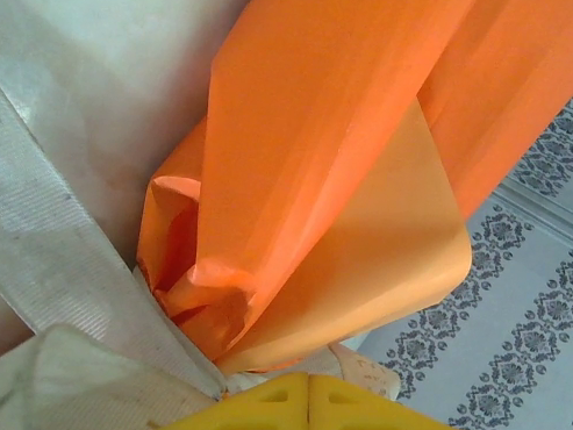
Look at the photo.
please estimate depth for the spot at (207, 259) Somewhere near 4.4 inches.
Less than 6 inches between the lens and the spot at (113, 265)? Yes
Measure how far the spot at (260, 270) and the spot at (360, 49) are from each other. 2.2 inches or so.
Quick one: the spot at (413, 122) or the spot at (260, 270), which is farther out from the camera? The spot at (413, 122) sits farther back.
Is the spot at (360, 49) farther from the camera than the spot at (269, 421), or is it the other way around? The spot at (360, 49) is farther.
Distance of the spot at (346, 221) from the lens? Approximately 5.5 inches.
